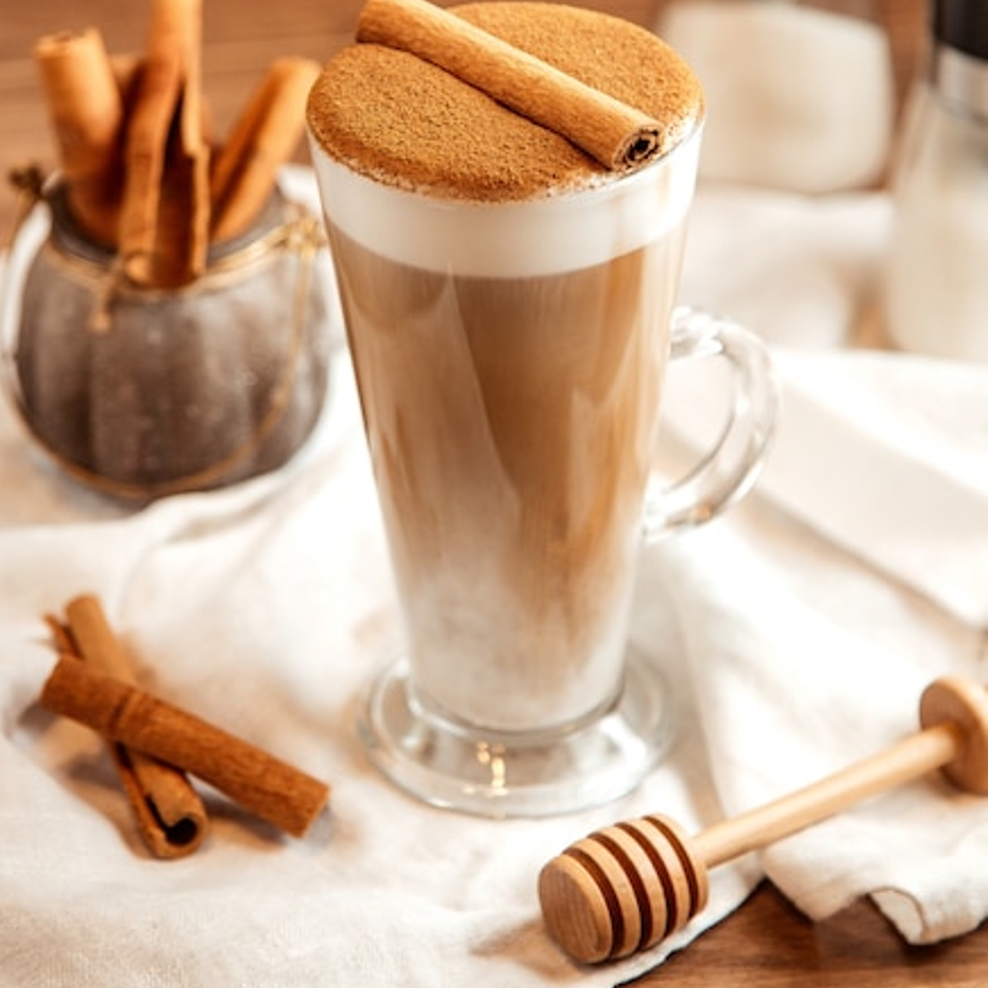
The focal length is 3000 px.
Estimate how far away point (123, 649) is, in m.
0.669
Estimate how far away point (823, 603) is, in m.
0.678
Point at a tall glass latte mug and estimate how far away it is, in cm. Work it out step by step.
Location: (520, 404)
Endpoints: (506, 3), (533, 812)
Span in pixels = sqrt((533 - 506)^2 + (812 - 3)^2) = 809 px
True span: about 16.1 cm
Distance from the camera = focal length * true span / span in pixels = 3000 * 16.1 / 809 = 59.7 cm
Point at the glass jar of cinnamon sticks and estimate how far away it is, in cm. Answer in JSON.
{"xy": [166, 273], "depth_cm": 69.2}
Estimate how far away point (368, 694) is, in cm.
65.6
